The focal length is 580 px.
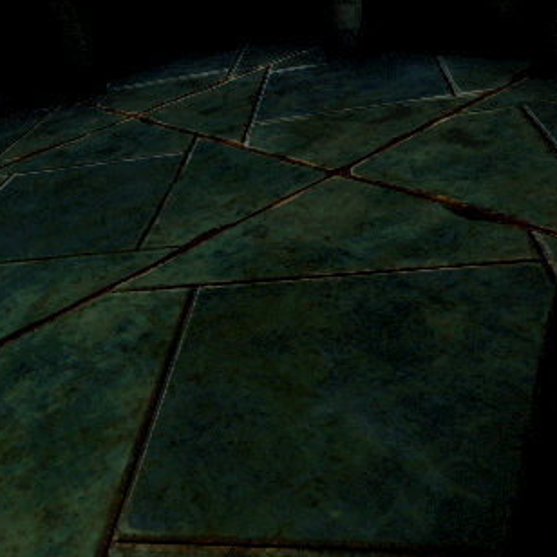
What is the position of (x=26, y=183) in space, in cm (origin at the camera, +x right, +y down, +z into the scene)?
(-312, -118, 678)

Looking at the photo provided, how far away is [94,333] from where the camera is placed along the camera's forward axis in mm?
4029

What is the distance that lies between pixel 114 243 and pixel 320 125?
310 cm

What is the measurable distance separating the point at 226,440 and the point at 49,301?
7.19 ft

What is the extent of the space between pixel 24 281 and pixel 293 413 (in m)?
2.85

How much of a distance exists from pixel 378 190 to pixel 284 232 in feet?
3.35

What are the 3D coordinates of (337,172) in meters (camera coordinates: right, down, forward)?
(0.52, -1.03, 5.92)

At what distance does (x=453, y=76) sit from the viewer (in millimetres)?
7953

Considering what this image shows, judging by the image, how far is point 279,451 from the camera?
119 inches

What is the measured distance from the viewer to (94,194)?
6213 millimetres

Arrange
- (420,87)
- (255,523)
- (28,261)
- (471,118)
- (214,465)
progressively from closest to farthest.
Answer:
(255,523), (214,465), (28,261), (471,118), (420,87)

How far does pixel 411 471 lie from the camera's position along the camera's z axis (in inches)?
113

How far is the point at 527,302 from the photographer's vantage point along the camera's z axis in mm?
3902

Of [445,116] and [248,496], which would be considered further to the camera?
[445,116]

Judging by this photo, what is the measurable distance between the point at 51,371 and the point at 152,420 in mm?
941

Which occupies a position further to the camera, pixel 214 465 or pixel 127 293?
pixel 127 293

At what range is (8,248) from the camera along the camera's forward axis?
210 inches

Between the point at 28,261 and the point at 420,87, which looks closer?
the point at 28,261

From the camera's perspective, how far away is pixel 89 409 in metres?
3.37

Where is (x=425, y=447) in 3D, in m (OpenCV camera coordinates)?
(0.70, 0.84, 2.99)

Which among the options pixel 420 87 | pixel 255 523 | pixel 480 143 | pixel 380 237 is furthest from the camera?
pixel 420 87

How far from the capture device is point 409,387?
3346 millimetres

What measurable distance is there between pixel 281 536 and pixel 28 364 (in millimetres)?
2193
